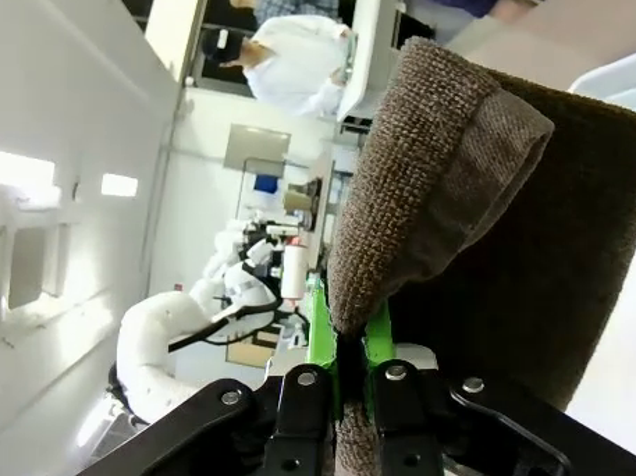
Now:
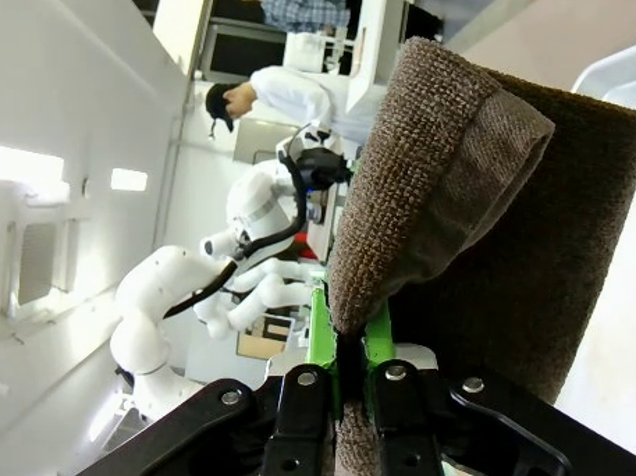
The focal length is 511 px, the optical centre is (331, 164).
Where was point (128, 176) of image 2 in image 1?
[119, 181]
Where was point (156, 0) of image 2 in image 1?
[148, 6]
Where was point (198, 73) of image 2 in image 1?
[189, 79]
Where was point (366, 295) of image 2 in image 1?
moved
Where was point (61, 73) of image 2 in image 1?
[54, 77]
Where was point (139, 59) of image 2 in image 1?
[132, 64]
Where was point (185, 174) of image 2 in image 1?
[176, 180]
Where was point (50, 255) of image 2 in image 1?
[41, 259]
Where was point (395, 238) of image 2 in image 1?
moved
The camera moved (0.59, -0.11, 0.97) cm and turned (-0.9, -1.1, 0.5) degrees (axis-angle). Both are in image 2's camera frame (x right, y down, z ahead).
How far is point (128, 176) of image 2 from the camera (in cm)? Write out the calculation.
Same point in image 1: (119, 181)
Lens distortion: too large to triangulate
Depth ≈ 432.0 cm
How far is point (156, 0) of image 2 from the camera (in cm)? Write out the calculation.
Same point in image 1: (148, 6)
Lens distortion: too large to triangulate
Depth ≈ 539.5 cm
